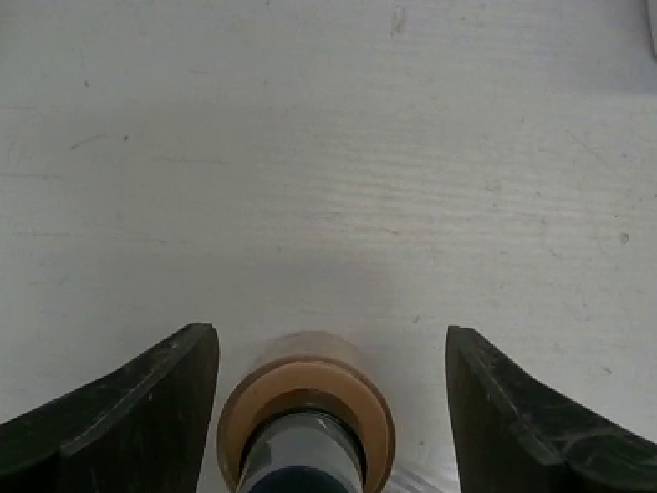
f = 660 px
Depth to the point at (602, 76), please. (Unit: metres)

0.187

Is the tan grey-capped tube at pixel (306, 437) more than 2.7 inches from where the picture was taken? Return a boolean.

true

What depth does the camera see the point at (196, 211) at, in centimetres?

18.5

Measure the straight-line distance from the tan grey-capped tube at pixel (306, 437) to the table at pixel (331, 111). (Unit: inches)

4.3

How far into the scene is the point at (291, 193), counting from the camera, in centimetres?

18.5

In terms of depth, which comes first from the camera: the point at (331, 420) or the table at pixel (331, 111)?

point at (331, 420)

